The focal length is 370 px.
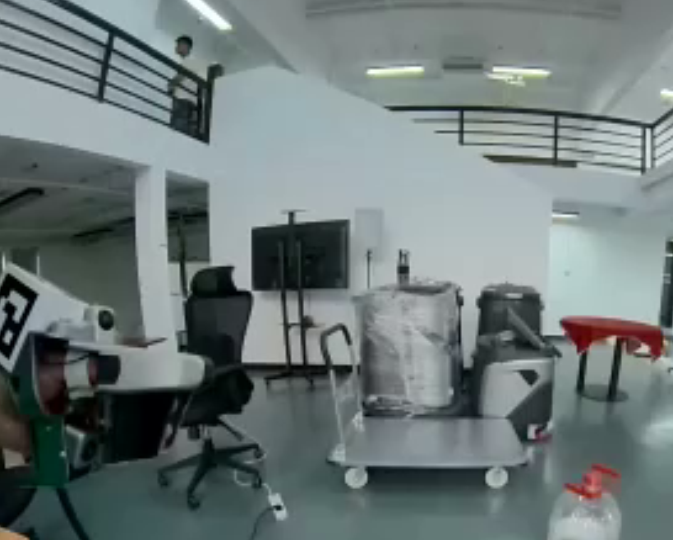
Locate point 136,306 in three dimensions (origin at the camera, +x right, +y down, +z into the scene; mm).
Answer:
(-3902, 541, 7434)

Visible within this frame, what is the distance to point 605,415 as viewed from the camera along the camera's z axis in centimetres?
234.9

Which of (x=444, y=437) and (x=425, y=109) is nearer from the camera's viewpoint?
(x=444, y=437)

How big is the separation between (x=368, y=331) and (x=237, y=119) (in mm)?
3493

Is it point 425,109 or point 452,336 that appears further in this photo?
point 425,109

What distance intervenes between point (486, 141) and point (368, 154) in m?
2.333

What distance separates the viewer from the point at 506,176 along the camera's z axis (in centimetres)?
368.8

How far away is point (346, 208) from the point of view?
425.7 cm

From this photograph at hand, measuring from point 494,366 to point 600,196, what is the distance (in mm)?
4062

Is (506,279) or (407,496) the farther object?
(506,279)

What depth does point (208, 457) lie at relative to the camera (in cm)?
203.1

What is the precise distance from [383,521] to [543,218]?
3.339m

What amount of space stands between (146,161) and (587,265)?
21.521 ft

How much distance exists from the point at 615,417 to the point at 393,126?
365.2 centimetres

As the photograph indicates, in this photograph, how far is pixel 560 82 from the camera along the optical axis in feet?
23.949

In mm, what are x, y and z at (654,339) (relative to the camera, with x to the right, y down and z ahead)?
(2716, 443, 2426)

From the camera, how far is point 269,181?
181.47 inches

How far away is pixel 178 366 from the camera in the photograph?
0.920 feet

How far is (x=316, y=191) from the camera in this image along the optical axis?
14.391ft

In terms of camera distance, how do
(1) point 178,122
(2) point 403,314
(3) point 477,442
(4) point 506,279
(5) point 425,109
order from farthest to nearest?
1. (5) point 425,109
2. (1) point 178,122
3. (4) point 506,279
4. (2) point 403,314
5. (3) point 477,442

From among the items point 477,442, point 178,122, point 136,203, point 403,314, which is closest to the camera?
point 477,442

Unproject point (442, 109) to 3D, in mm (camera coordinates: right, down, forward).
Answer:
(1435, -2456, 5537)

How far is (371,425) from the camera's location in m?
2.233
